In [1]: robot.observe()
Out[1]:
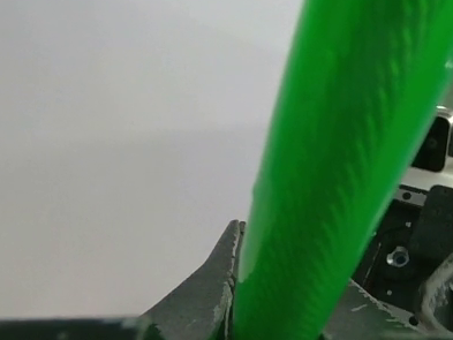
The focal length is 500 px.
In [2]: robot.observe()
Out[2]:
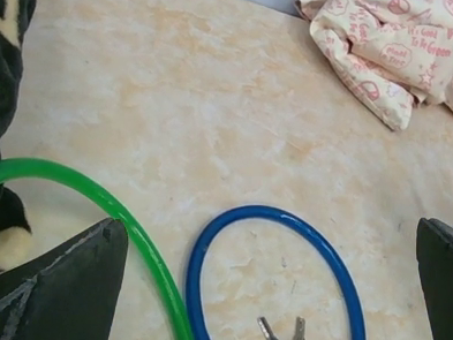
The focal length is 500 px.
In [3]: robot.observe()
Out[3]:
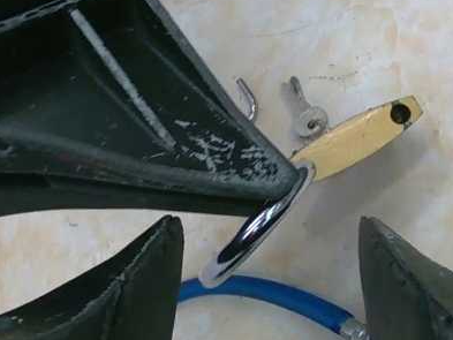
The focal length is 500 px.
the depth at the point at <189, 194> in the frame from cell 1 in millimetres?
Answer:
885 millimeters
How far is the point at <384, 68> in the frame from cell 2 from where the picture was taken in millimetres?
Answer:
693 millimeters
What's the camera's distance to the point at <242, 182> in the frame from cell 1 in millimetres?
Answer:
947 millimeters
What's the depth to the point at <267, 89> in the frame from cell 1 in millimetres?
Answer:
893 millimeters
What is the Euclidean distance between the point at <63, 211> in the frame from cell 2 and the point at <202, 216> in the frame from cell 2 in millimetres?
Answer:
117 millimeters
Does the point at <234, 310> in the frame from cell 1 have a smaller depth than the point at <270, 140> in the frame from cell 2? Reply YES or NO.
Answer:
YES
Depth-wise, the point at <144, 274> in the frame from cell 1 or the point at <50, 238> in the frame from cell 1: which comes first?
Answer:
the point at <50, 238> in the frame from cell 1
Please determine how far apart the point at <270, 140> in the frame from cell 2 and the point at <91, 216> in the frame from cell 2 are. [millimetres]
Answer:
223 millimeters
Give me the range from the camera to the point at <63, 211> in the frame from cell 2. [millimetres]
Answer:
391 millimeters
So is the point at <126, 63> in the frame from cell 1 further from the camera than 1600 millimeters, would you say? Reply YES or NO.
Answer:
NO
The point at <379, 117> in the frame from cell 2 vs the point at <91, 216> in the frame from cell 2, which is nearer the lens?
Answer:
the point at <91, 216> in the frame from cell 2
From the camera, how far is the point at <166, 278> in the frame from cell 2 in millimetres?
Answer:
382 millimeters
